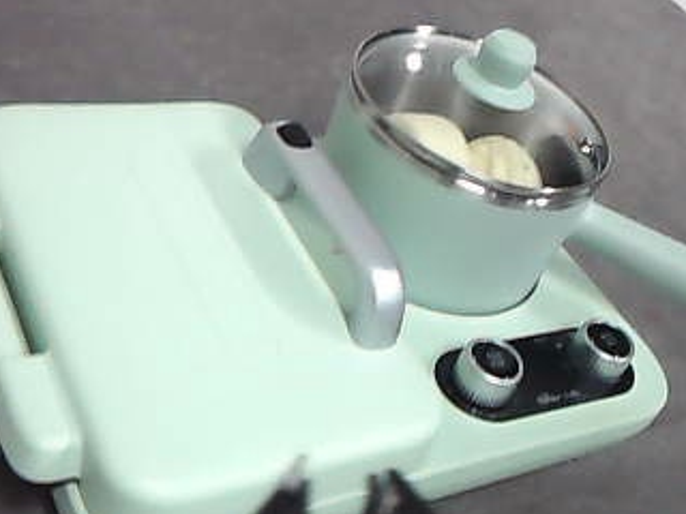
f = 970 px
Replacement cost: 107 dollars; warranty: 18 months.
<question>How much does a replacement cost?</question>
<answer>107 dollars</answer>
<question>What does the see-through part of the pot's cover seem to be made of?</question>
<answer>It seems to be made of clear glass.</answer>
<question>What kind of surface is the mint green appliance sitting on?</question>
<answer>It is sitting on a plain dark grey surface.</answer>
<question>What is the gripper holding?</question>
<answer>Nothing, it's empty.</answer>
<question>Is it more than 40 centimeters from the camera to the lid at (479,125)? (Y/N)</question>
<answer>Y</answer>
